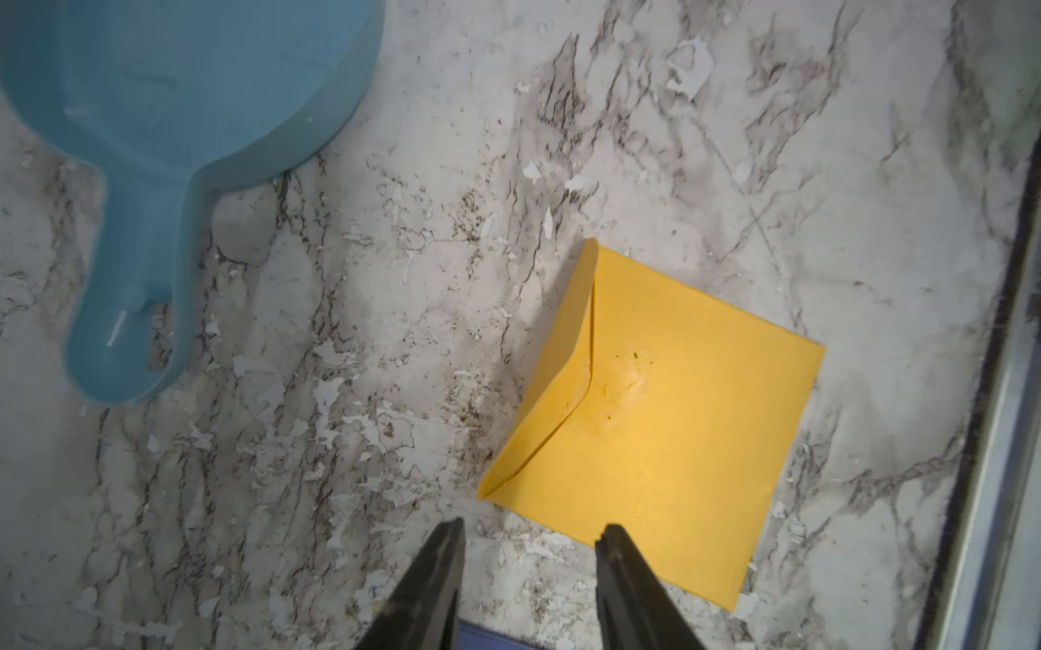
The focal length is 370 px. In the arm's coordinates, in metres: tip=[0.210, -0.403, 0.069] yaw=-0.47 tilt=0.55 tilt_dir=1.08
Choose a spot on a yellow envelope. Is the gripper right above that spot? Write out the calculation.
Yellow envelope: at (665, 404)
Going straight down, the gripper lands at: (524, 479)
Error right in the picture ≈ 0.056 m
Error up in the picture ≈ 0.026 m
Picture right, in the arm's axes = (cos(yaw), sin(yaw)) = (cos(-0.47), sin(-0.47)) = (0.892, -0.453)
Picture up, in the arm's axes = (-sin(yaw), cos(yaw)) = (0.453, 0.892)
Move = error right · picture right + error up · picture up = 0.056 · (0.892, -0.453) + 0.026 · (0.453, 0.892) = (0.062, -0.002) m
New position = tip + move = (0.210, -0.403) + (0.062, -0.002) = (0.272, -0.405) m
Distance to move = √(0.062² + (-0.002)²) = 0.062 m
Lined up (within 0.02 m)? 0.062 ≥ 0.02, so no
